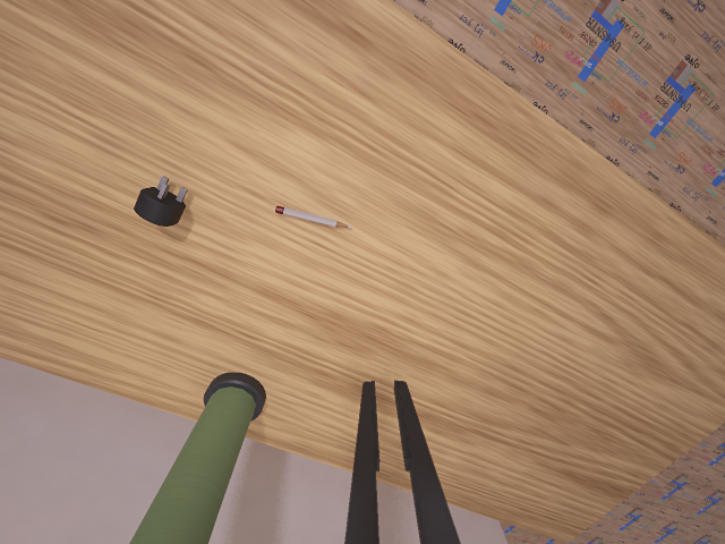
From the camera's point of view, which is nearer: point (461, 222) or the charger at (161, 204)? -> the charger at (161, 204)
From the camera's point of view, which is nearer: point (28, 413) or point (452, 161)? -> point (452, 161)
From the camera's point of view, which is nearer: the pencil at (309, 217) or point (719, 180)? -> the pencil at (309, 217)
